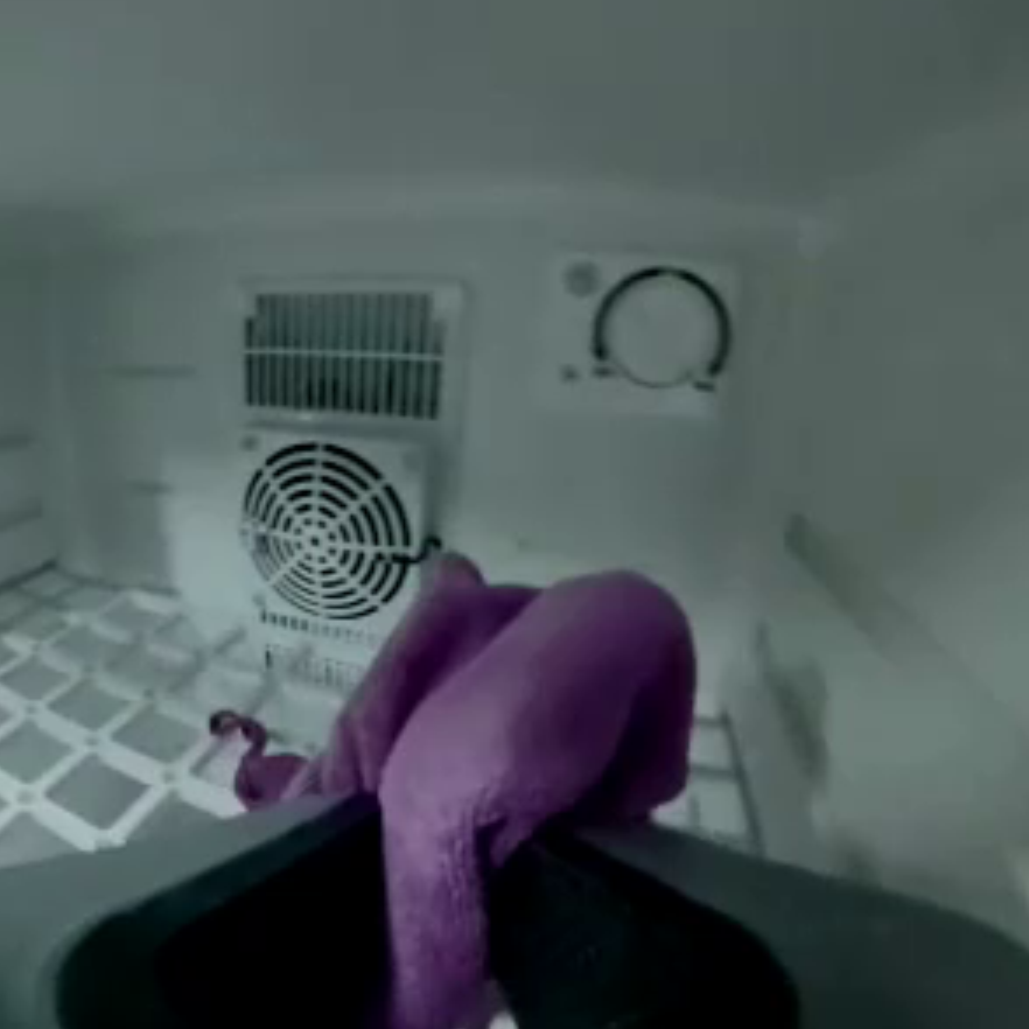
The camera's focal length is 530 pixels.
the slotted vent seen at 320,348 aperture needed:
4.5 centimetres
the purple cloth seen at 477,747 camera depth:
8.3 centimetres
range to the round fan grille:
20.6 centimetres
